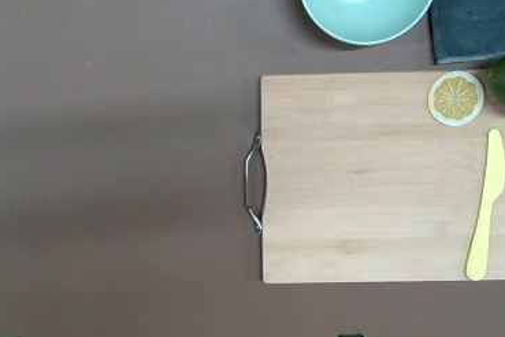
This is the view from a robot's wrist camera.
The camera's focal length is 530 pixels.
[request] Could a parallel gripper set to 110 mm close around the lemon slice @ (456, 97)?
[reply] Yes
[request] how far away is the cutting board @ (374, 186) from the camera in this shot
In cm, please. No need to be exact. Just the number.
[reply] 58
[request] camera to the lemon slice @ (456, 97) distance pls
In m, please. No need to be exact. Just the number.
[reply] 0.56
